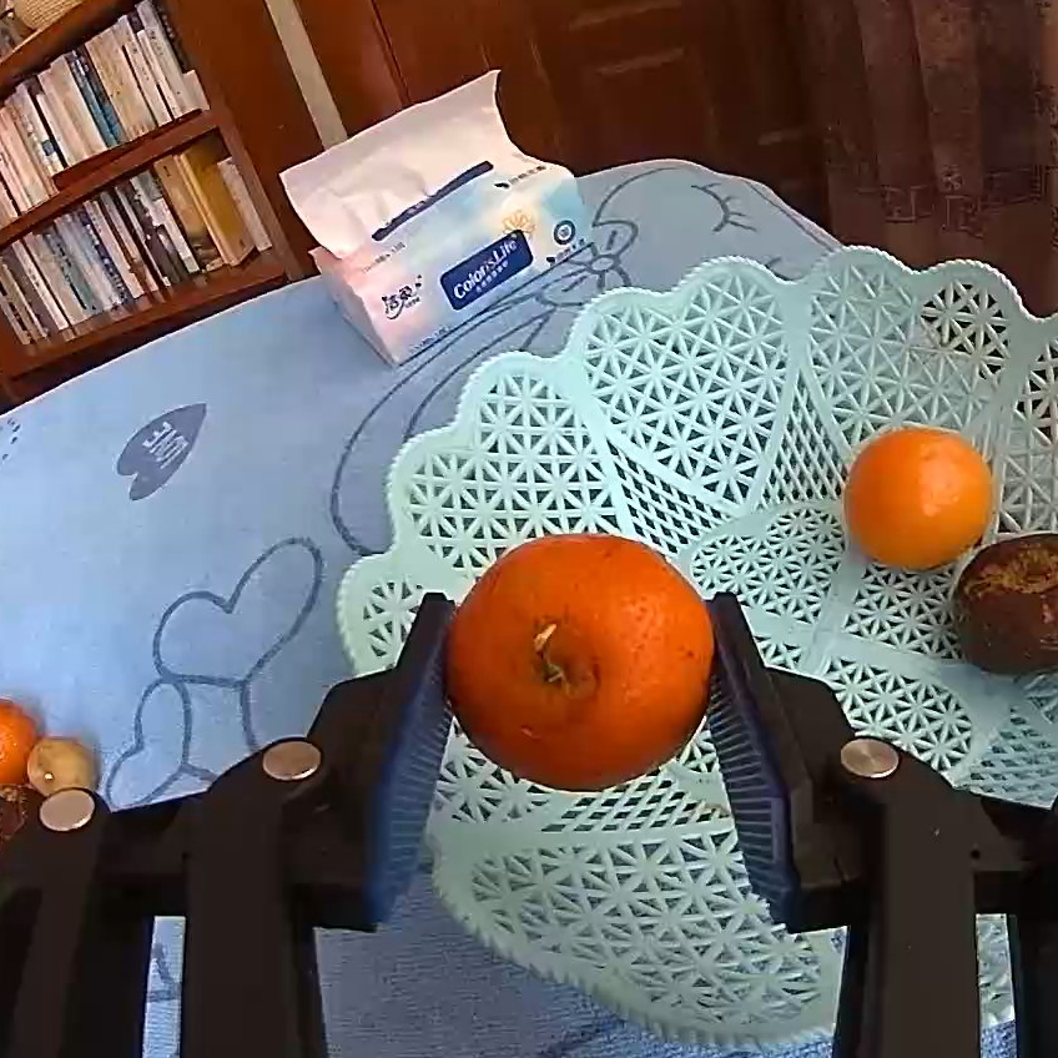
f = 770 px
the tangerine at pixel (578, 644) width (real) (millimetres): 36
the tissue box at pixel (473, 238) width across (millimetres): 123
lens-to-tissue box at pixel (473, 238) distance (millimetres): 356
nearer the camera, the fruit basket or the tangerine at pixel (578, 644): tangerine
